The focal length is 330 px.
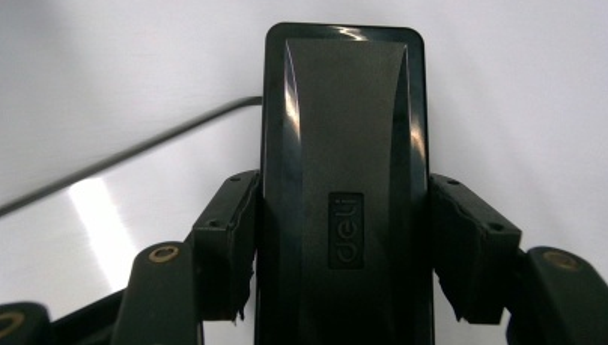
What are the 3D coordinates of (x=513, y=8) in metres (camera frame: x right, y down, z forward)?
(0.098, -0.076, 0.150)

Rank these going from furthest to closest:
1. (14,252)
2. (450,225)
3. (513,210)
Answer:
(513,210) > (14,252) > (450,225)

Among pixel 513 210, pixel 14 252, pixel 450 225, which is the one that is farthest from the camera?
pixel 513 210

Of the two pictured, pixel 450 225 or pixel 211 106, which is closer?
pixel 450 225

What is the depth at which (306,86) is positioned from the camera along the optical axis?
81mm

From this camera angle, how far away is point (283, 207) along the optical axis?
3.06 inches

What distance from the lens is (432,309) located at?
75 mm

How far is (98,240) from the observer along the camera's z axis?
4.31 inches

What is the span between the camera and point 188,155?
0.118 metres

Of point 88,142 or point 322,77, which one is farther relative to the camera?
point 88,142

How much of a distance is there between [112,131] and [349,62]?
0.295 feet

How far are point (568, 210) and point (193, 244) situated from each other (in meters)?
0.154

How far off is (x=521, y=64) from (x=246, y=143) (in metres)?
0.128

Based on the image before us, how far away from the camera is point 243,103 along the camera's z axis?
0.125 meters

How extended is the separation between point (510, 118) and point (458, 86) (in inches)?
1.07

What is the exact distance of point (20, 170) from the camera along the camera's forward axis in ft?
0.369

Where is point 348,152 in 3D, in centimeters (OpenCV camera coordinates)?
(1.1, -0.5, 7.9)

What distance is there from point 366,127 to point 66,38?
0.389 ft

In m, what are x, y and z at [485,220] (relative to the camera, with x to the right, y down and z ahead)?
(0.036, 0.010, 0.065)

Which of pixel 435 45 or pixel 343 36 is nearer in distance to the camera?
pixel 343 36

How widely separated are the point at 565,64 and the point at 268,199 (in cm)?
15.8

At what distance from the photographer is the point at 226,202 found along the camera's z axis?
7.4 centimetres

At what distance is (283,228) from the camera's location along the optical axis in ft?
0.253
